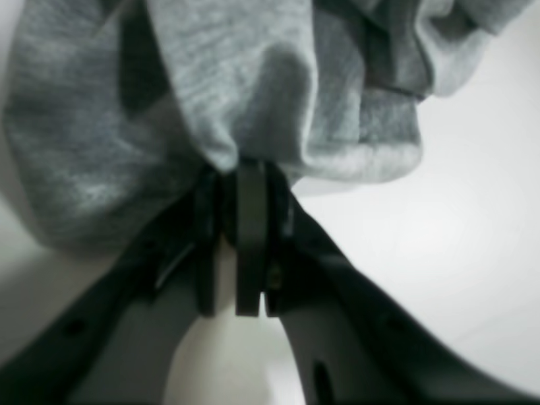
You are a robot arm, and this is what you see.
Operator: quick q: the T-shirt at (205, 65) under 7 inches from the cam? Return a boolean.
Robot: true
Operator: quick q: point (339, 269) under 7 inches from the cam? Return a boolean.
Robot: true
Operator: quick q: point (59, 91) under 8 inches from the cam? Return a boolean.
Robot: true
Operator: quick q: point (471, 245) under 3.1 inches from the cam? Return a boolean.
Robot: false
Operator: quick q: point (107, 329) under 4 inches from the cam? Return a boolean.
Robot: true
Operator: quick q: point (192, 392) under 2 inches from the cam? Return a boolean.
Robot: false
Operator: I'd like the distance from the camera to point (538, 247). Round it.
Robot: 6 inches
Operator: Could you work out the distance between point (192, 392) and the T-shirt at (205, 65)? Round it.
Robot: 4 inches
